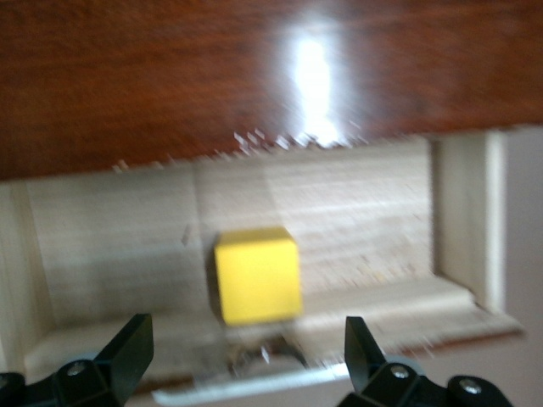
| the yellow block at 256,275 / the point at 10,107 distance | 15.1 cm. |
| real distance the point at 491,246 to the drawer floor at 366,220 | 8.4 cm. |
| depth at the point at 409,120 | 16.1 cm. |
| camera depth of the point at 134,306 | 24.4 cm. |
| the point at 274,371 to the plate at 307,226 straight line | Not in this picture. |
